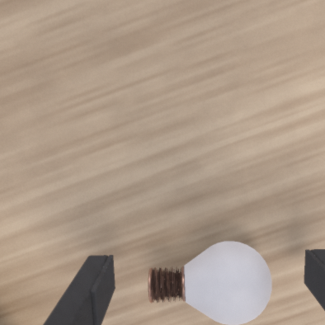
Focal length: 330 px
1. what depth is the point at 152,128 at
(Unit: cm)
It's roughly 14.0cm from the lens.
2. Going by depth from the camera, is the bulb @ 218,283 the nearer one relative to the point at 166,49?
Yes.
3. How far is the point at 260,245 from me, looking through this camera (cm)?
That's 14.2cm.
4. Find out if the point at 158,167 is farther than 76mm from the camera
Yes.
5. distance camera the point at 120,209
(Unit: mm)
Around 145mm.
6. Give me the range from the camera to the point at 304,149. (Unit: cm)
Estimated at 13.7cm.
